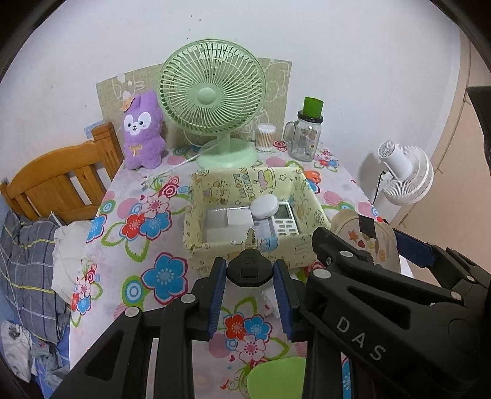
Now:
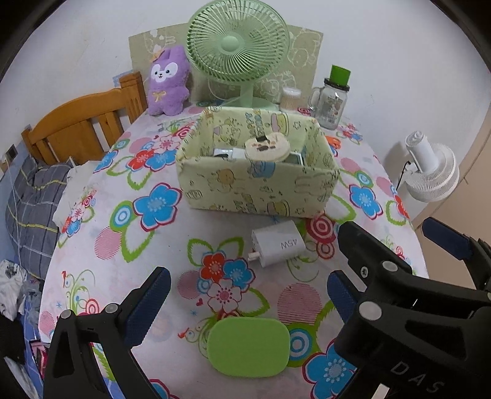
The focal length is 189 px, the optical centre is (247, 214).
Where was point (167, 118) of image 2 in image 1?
[147, 172]
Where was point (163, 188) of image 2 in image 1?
[166, 259]
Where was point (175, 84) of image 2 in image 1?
[151, 136]
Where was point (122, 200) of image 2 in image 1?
[129, 275]
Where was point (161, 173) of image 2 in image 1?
[160, 242]
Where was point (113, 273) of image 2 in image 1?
hidden
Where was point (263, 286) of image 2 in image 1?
[280, 333]
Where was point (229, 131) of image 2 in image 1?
[218, 192]
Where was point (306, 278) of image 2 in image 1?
hidden
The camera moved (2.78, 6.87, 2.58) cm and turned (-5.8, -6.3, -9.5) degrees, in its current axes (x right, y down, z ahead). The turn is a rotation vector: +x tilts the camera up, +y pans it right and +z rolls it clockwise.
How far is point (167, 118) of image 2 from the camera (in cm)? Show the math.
Match in image 1: (147, 172)
Lens distortion: too large to triangulate
Depth by eye ≈ 45.2 cm
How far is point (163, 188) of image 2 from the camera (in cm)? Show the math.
Match in image 1: (166, 259)
Lens distortion: too large to triangulate
Depth by eye ≈ 29.7 cm
